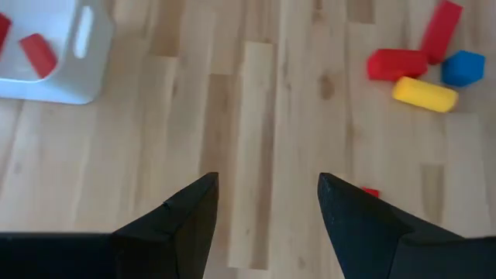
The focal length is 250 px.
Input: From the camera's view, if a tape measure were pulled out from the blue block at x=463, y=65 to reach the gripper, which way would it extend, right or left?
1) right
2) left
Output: 2)
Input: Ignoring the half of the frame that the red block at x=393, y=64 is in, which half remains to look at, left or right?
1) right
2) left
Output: 2)
